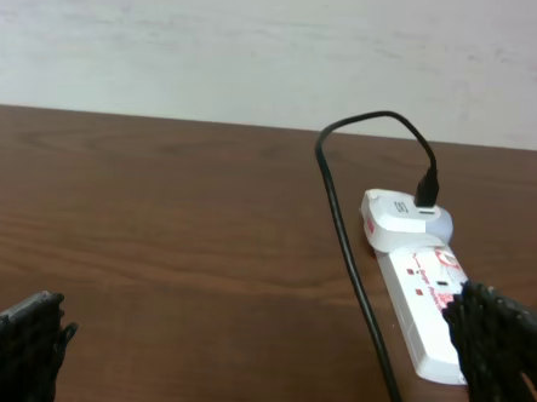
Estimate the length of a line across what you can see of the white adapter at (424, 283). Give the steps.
Actual size ≈ 6.4 cm
Edge pixels: (389, 293), (464, 274)
Size in the image = √((464 - 389)² + (293 - 274)²) = 77 px
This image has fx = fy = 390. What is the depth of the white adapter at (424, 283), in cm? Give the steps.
Depth = focal length × actual size / size in the image = 390 × 6.4 / 77 = 32.4 cm
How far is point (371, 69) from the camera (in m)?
0.575
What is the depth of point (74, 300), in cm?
30.3
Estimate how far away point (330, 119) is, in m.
0.619
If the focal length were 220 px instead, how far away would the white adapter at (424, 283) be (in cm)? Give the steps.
Depth = focal length × actual size / size in the image = 220 × 6.4 / 77 = 18.3 cm
